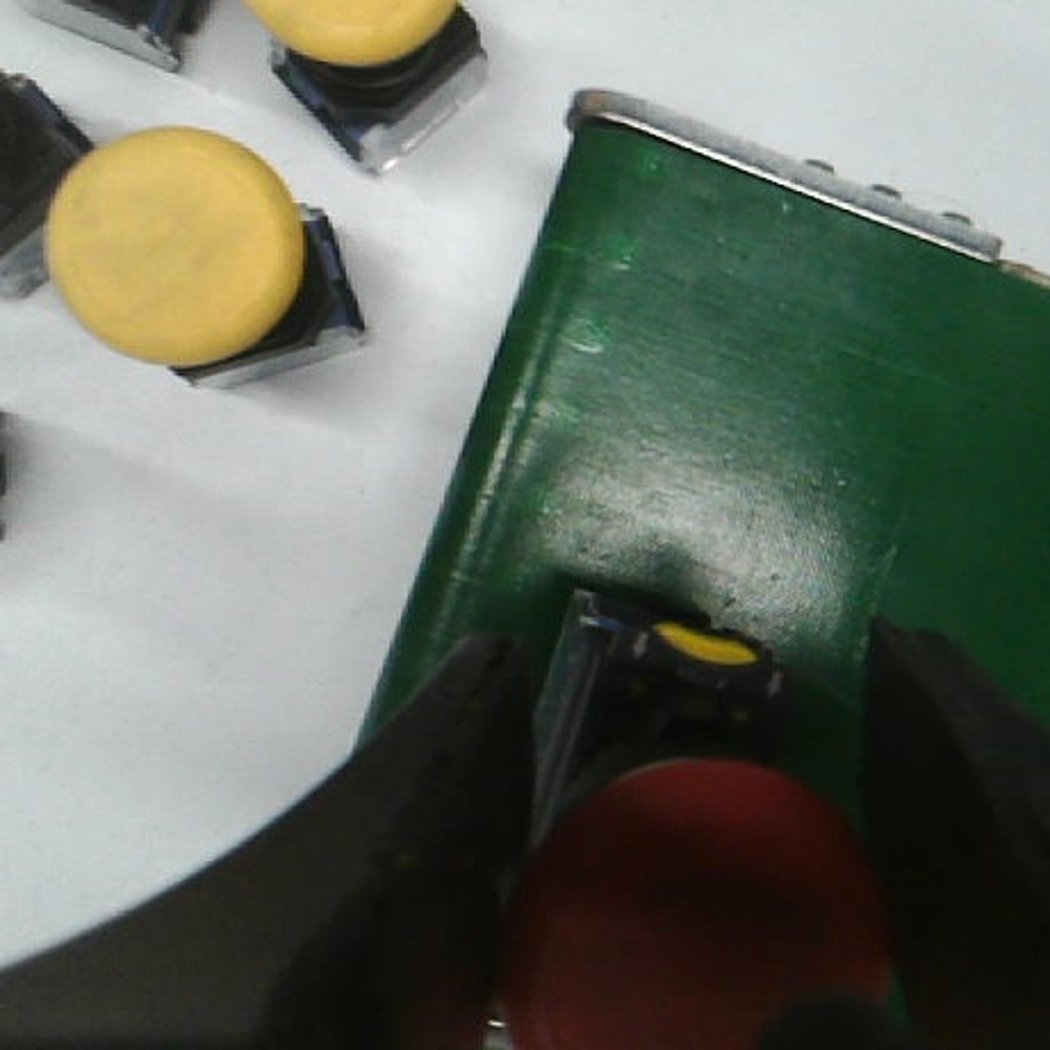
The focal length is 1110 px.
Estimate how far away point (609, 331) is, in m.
0.193
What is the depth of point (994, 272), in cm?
20.4
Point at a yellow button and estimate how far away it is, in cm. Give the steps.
Position in the image: (174, 231)
Endpoints: (66, 302), (286, 192)
Size in the image = sqrt((286 - 66)^2 + (302 - 192)^2) = 246 px
Real size: about 3.8 cm
Depth = focal length * real size / size in the image = 1110 * 3.8 / 246 = 17.1 cm
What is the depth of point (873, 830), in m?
0.121
